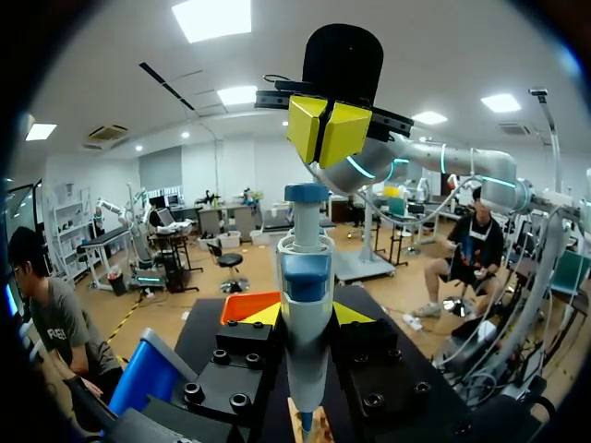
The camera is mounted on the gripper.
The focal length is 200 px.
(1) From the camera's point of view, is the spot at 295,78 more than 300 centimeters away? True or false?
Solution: false
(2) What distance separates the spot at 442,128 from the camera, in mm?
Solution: about 3550 millimeters
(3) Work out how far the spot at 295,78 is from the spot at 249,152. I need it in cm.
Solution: about 284.2 centimeters
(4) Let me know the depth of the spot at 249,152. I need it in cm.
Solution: about 462.7 centimeters
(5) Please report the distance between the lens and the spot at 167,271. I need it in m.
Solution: about 1.951 meters
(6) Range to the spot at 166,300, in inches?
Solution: about 69.9 inches
